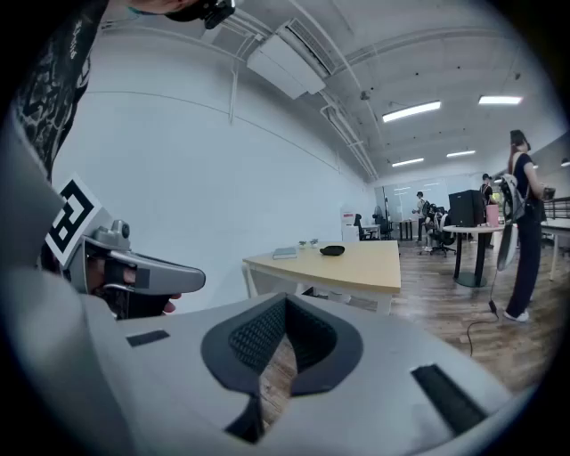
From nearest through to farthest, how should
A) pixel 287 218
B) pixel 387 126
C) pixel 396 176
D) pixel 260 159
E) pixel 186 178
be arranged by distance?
pixel 186 178 < pixel 260 159 < pixel 287 218 < pixel 387 126 < pixel 396 176

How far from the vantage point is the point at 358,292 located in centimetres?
45.2

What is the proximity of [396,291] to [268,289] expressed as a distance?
1.159 meters

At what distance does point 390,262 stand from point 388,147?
552.3 centimetres

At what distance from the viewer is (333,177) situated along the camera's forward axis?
8.938 ft

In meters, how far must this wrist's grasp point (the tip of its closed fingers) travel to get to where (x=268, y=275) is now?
1.285

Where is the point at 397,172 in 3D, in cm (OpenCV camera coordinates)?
(444.9, -205.0, 418.5)

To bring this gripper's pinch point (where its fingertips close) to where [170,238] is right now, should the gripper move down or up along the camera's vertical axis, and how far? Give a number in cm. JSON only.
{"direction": "down", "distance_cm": 4.2}

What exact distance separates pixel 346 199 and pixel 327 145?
1414mm

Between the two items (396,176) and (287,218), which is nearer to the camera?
(287,218)

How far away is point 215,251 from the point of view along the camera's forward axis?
3.187ft

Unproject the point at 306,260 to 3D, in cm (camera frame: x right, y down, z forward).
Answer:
(14.5, 23.9, 86.1)

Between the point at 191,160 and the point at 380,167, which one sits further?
the point at 380,167

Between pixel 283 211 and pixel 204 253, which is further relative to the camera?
pixel 283 211

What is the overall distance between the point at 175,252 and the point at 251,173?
0.966 metres

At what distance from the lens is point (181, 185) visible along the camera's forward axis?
0.817 metres

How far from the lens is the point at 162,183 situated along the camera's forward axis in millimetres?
720

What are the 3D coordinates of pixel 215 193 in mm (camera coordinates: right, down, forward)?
(-559, -248, 1008)

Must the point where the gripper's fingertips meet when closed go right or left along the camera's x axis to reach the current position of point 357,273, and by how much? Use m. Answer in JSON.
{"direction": "right", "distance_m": 0.329}

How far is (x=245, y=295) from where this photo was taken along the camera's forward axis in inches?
43.60

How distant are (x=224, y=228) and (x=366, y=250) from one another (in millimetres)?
1126

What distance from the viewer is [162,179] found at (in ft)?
2.360

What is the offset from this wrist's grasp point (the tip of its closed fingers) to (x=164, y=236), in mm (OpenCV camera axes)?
(-797, 29, 611)

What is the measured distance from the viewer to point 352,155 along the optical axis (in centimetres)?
385.4

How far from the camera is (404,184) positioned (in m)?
4.087

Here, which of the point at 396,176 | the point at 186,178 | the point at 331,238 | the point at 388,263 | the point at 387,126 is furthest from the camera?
the point at 396,176

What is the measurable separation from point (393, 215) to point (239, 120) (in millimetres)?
5873
